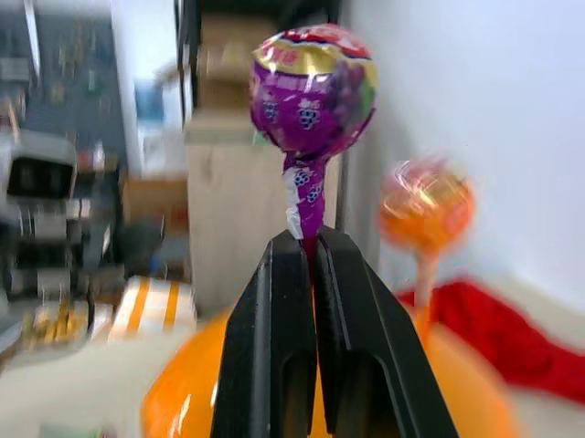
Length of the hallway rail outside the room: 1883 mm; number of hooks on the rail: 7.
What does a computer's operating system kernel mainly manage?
It manages hardware resources such as the processor, memory and devices on behalf of running programs.

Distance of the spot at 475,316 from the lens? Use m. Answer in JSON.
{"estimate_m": 0.459}

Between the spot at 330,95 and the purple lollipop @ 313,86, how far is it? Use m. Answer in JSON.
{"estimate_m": 0.004}

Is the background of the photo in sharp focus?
No, the background is very blurry.

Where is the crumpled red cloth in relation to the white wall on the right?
In front of the wall

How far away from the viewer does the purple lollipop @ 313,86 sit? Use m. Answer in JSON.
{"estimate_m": 0.079}

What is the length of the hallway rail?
The hallway rail is 1883 mm long.

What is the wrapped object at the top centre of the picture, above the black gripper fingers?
A lollipop

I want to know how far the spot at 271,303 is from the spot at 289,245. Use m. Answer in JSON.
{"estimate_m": 0.020}

